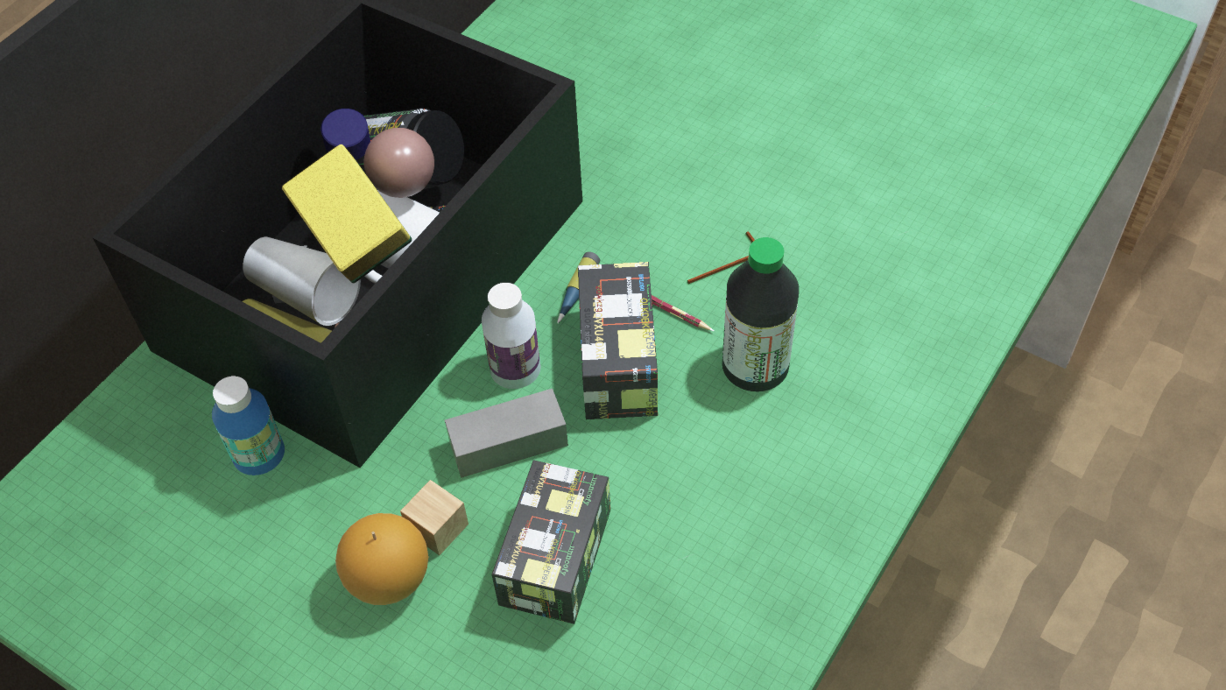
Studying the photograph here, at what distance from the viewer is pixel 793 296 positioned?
1.20 meters

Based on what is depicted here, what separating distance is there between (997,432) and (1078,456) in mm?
120

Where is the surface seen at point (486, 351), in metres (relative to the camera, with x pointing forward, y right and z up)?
(1.286, -0.119, -0.006)

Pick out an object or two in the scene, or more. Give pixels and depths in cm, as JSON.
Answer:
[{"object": "block", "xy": [506, 433], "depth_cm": 122.8}, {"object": "ball", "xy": [398, 162], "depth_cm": 128.0}]

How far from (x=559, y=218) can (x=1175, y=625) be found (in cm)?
107.3

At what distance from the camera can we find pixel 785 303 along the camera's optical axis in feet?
3.93

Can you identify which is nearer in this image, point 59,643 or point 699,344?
point 59,643

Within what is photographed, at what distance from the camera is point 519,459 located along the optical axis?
125.2cm

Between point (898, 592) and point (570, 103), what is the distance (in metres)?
0.93

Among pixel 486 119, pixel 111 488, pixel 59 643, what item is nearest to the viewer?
pixel 59 643

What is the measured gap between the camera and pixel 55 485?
1252mm

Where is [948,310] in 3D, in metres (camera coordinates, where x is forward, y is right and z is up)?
(1.342, 0.329, 0.034)

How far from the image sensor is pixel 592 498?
115.9 centimetres

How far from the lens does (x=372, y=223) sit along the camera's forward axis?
48.30 inches

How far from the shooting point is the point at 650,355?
4.043ft

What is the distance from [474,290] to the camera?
130.4cm

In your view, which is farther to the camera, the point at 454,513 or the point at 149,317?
the point at 149,317

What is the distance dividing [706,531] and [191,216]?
0.56 meters
